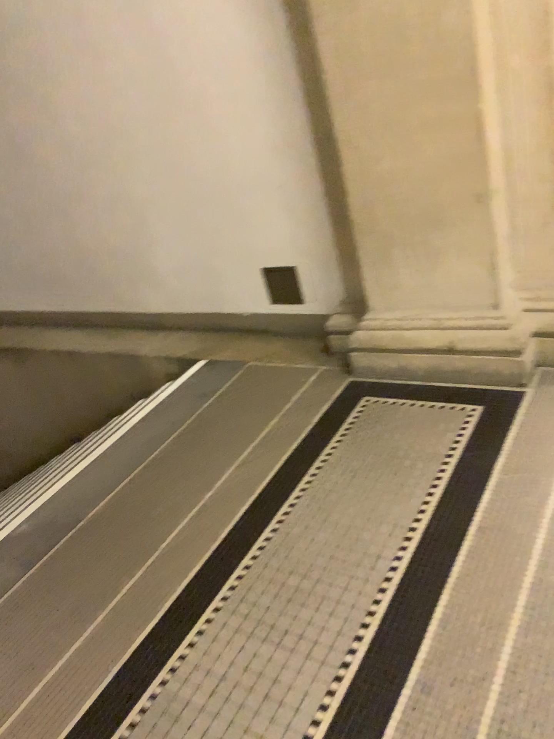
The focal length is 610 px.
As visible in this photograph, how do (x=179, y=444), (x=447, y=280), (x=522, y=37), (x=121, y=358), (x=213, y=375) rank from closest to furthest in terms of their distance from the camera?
(x=522, y=37) < (x=447, y=280) < (x=179, y=444) < (x=213, y=375) < (x=121, y=358)

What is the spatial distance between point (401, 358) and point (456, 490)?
744 millimetres

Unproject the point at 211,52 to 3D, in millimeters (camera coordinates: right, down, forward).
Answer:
(-285, -1359, 2680)

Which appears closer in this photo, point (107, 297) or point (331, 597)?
point (331, 597)

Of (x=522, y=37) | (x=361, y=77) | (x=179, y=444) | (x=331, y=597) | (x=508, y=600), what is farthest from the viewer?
(x=179, y=444)

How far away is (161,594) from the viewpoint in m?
1.85

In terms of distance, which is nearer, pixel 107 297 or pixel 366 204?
pixel 366 204

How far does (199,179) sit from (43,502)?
169 centimetres

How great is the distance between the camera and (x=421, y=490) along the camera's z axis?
77.4 inches

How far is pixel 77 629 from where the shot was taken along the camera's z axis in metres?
1.81

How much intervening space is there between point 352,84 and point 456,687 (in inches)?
73.8

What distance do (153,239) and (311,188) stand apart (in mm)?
1107

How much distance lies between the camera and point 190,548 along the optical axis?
78.5 inches

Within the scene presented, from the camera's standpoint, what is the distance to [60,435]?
459 cm

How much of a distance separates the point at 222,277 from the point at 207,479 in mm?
1366

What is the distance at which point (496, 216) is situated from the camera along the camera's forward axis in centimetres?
223

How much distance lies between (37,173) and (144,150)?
3.07 feet

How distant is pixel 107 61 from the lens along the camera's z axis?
2984 mm

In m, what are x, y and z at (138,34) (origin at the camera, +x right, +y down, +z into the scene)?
(-0.63, -1.51, 2.82)

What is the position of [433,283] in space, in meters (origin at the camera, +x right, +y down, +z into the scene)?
(0.61, -0.31, 2.38)

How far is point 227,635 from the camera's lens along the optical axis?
1.66 meters

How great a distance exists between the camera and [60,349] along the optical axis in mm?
4039
